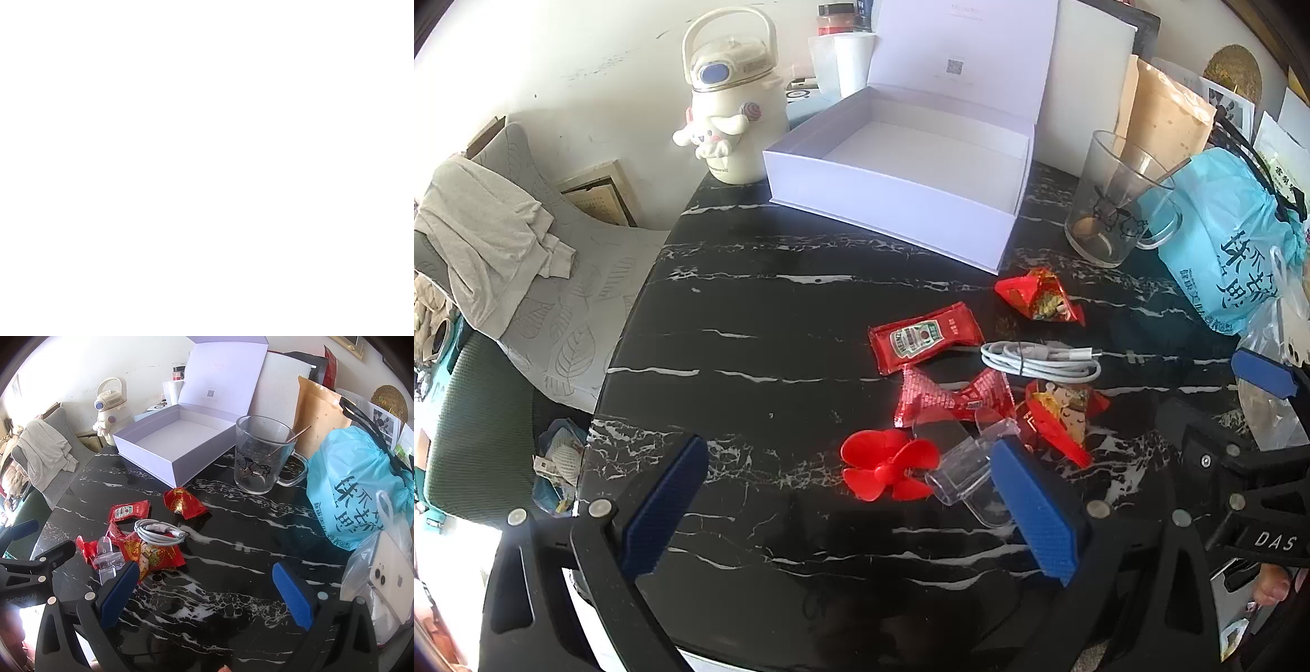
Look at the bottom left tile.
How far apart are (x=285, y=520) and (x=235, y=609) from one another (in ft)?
0.50

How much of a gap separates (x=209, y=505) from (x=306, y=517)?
0.553 feet

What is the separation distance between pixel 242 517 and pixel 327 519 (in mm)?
138

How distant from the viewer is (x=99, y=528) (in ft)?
0.74

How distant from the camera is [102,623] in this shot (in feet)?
0.16

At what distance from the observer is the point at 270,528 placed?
0.22 metres

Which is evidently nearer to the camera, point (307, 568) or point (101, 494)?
point (307, 568)

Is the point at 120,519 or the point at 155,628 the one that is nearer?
the point at 155,628

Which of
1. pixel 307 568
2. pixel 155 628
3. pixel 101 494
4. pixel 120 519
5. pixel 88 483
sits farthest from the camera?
pixel 88 483

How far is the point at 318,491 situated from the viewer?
21.7 cm

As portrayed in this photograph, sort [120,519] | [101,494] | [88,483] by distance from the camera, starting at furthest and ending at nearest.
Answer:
[88,483] > [101,494] > [120,519]

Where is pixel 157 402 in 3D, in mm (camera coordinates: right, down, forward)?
(-222, -510, 564)

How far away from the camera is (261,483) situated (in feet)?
0.75

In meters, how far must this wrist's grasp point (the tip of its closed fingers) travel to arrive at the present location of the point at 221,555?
0.08

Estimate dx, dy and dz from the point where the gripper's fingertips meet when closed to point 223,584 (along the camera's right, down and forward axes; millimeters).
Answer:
(20, 49, 52)

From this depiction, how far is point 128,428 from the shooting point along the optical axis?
1.043 feet

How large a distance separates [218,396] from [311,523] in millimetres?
350

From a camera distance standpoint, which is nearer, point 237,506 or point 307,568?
point 307,568

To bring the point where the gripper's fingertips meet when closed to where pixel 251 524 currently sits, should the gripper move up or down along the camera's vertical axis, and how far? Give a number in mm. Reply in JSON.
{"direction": "up", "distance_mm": 22}

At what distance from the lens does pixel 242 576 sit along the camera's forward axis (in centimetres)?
18.7

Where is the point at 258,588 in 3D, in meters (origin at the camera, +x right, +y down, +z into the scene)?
(0.065, 0.092, 0.176)

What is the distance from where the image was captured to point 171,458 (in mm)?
311

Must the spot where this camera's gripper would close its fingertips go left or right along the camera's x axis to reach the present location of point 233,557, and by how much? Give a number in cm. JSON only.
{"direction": "right", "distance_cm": 3.4}

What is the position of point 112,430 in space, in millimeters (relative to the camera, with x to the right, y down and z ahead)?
(-235, -213, 309)

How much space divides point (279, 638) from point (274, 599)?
5.5 cm

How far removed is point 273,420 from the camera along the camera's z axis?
201 mm

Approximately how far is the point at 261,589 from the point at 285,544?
2.96 inches
